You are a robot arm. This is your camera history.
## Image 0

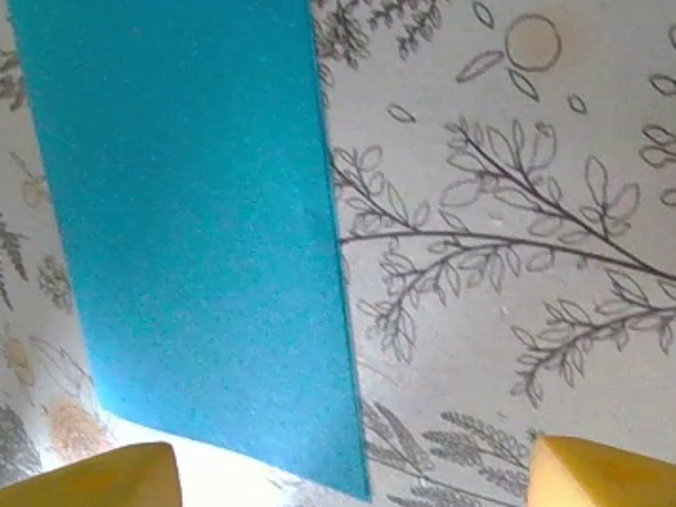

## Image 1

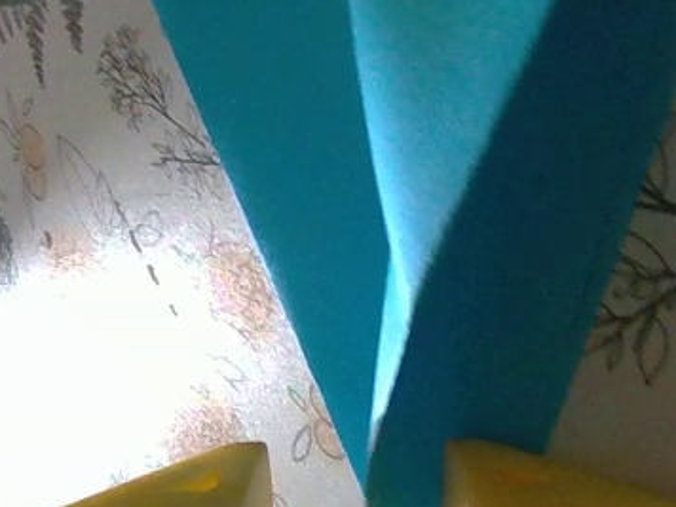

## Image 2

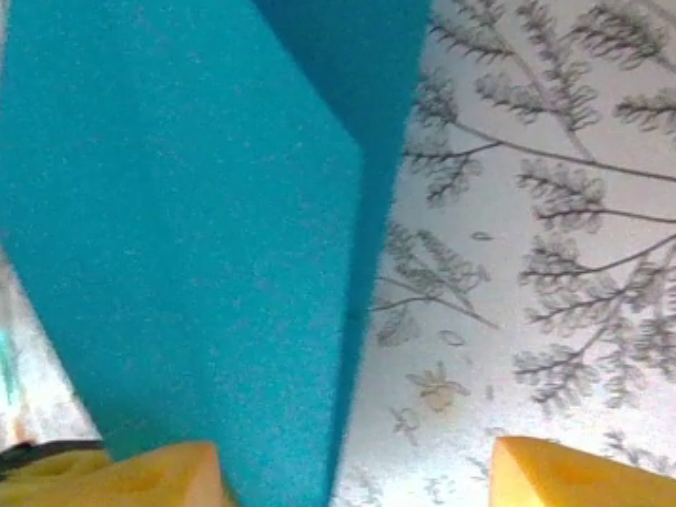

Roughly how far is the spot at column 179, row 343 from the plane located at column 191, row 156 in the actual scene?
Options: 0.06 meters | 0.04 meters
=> 0.04 meters
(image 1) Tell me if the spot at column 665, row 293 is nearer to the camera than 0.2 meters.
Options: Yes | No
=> Yes
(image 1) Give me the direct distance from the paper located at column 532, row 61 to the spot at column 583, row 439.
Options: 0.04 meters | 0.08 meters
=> 0.04 meters
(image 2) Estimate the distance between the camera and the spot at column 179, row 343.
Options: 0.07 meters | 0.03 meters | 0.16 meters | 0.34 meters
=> 0.16 meters
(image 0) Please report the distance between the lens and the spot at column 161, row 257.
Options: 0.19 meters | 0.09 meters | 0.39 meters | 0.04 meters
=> 0.19 meters
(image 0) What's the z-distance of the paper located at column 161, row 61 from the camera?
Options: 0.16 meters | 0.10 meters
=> 0.16 meters
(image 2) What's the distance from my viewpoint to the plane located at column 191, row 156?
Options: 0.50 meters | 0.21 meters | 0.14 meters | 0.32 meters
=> 0.14 meters
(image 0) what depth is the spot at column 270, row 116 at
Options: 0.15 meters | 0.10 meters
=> 0.15 meters
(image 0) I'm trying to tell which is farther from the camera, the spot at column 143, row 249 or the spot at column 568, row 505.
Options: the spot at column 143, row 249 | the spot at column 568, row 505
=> the spot at column 143, row 249
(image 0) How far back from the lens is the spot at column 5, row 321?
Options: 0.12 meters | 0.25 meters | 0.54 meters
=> 0.25 meters
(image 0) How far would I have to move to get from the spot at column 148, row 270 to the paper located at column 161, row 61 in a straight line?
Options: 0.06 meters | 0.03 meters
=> 0.06 meters
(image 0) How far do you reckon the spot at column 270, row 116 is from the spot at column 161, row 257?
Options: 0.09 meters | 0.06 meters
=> 0.06 meters
